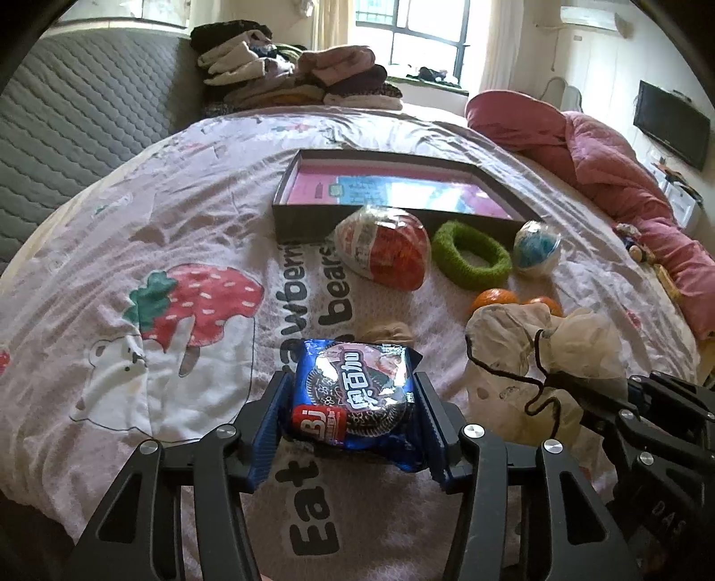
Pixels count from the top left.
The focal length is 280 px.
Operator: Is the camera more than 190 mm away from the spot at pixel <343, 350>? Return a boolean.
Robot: False
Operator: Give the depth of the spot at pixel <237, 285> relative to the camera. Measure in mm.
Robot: 191 mm
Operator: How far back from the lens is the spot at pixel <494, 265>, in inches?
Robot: 8.2 in
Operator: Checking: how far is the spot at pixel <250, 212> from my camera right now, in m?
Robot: 0.281 m
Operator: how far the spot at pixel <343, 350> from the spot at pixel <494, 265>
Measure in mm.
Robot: 159 mm
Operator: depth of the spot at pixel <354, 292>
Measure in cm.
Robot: 19.6 cm
